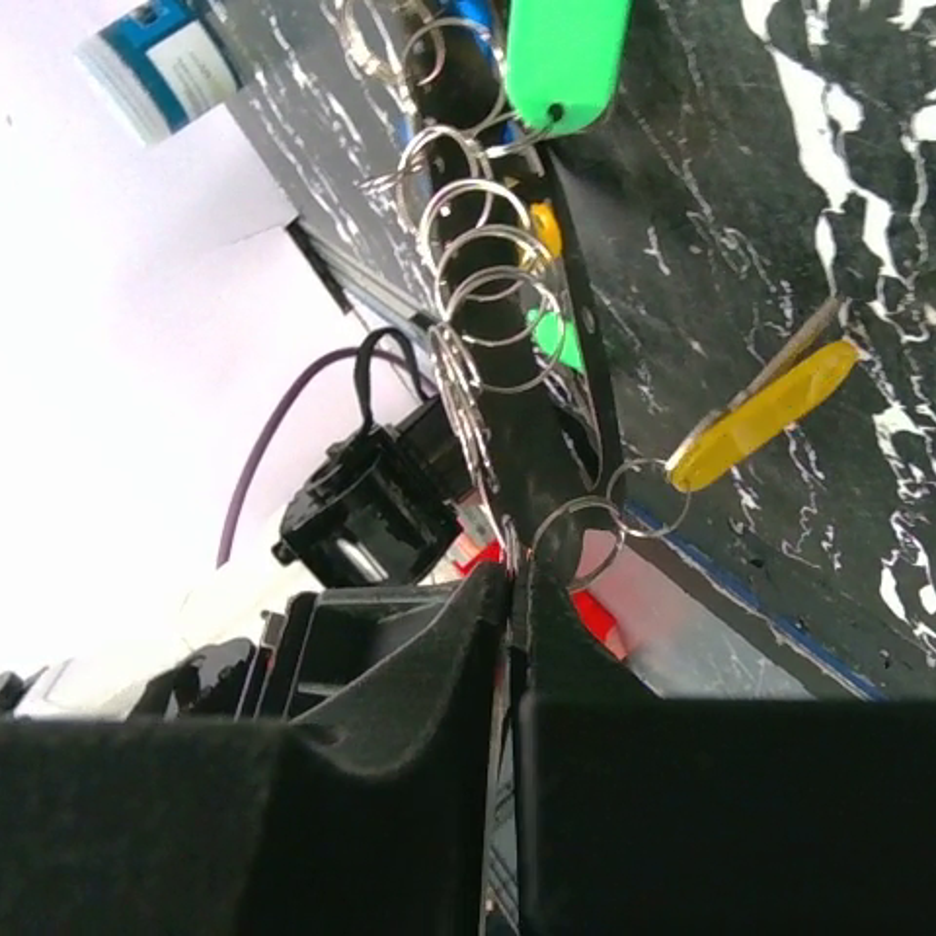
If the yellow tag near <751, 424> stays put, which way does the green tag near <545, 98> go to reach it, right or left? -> Right.
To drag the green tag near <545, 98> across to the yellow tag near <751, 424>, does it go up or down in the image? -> Down.
